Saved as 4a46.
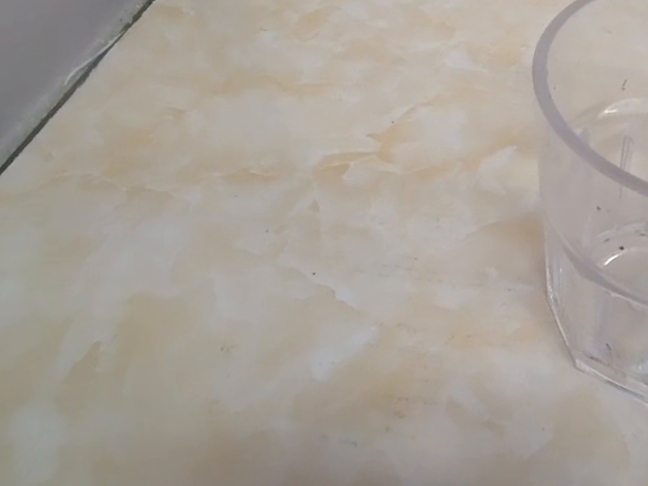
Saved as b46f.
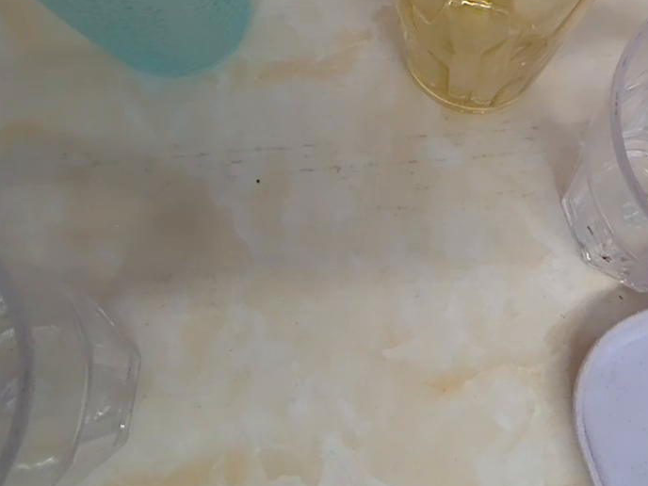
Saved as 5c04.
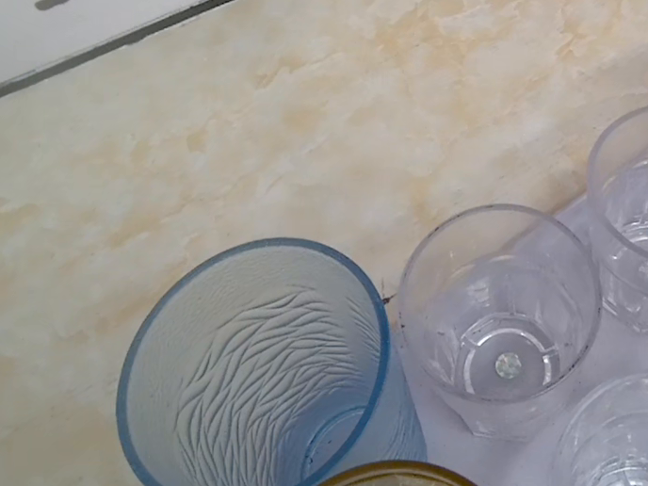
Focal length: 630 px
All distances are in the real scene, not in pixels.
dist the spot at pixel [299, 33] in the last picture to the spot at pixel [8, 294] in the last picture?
Approx. 24.5 centimetres.
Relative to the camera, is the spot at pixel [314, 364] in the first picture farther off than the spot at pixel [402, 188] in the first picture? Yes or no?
No.
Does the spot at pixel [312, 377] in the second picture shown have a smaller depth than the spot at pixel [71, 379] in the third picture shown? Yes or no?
Yes.
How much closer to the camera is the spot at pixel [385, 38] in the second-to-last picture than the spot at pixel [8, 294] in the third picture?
17.8 centimetres.
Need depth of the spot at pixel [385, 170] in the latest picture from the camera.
Approx. 41.4 centimetres.
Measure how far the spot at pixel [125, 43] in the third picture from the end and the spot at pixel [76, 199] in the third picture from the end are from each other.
Approx. 10.0 centimetres.
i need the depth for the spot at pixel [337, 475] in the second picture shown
Approx. 23.7 centimetres.
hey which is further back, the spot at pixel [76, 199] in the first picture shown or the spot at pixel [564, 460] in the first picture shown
The spot at pixel [76, 199] in the first picture shown.
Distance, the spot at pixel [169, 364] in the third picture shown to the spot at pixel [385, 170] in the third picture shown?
Approx. 21.7 centimetres.
